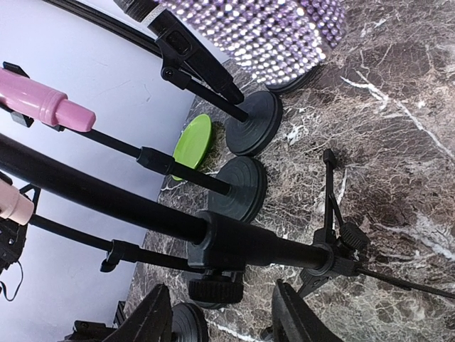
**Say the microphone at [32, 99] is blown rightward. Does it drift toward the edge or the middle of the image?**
the middle

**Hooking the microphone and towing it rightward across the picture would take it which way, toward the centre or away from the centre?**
toward the centre

